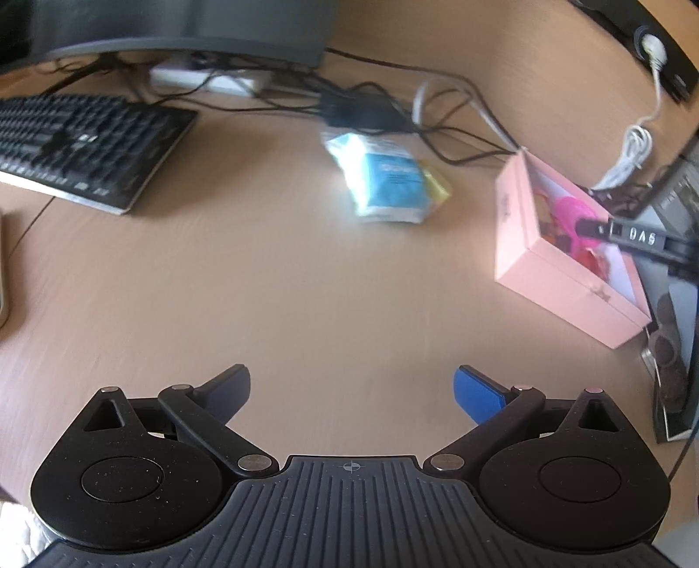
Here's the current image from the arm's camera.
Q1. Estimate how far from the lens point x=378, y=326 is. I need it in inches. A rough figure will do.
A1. It's 9 in away.

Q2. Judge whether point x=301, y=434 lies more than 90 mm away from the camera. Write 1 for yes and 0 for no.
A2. 1

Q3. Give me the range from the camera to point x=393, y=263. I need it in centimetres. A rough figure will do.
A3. Maybe 27 cm.

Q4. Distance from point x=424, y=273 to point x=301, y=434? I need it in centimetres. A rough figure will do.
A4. Approximately 16 cm.

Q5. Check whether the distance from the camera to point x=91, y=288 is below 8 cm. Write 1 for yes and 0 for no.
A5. 0

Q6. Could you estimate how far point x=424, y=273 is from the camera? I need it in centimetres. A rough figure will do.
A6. I'd estimate 27 cm.

